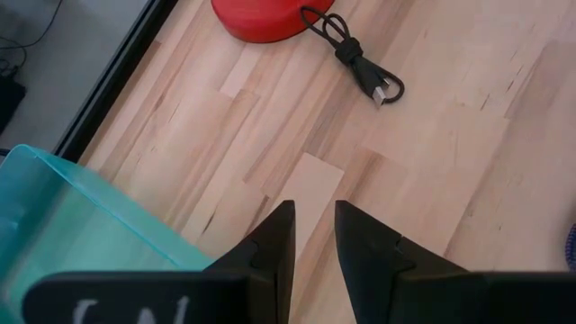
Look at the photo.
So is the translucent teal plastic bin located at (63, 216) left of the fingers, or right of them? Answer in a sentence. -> To bring the tool in line with the translucent teal plastic bin located at (63, 216), nudge it left.
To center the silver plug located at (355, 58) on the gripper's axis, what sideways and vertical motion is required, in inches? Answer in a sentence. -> The sideways and vertical offset from the gripper's axis to the silver plug located at (355, 58) is 1.9 in to the right and 2.2 in up.
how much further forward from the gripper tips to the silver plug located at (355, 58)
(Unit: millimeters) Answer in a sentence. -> The approach-axis offset between the TCP and the silver plug located at (355, 58) is 180 mm.
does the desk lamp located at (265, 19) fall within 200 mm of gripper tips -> Nope
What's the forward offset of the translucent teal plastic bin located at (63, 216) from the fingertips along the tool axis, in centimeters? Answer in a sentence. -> The along-axis distance from the fingertips to the translucent teal plastic bin located at (63, 216) works out to 19.4 cm.
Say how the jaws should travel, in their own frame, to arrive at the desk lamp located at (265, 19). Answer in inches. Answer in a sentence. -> In the tool frame, the offset from the fingertips to the desk lamp located at (265, 19) is 1.4 in to the left, 3.6 in up and 8.7 in forward.
